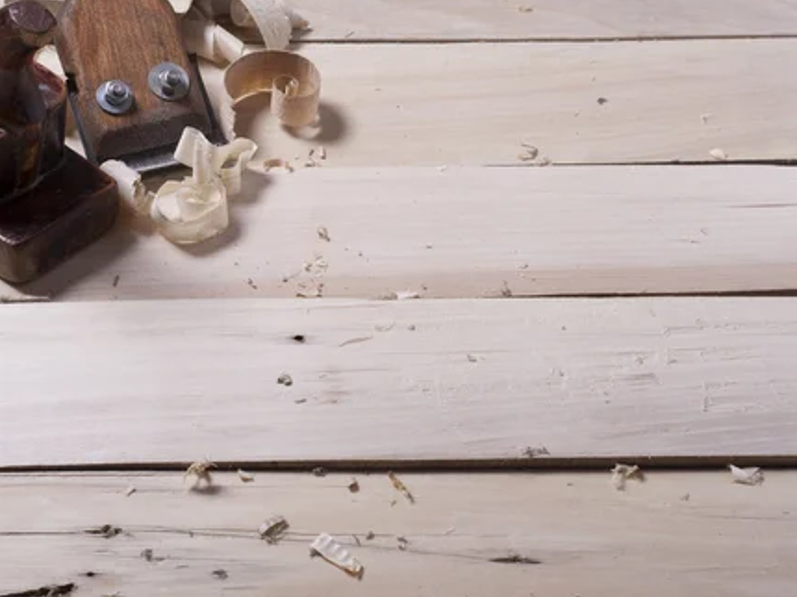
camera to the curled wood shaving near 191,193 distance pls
It's roughly 80 centimeters from the lens.
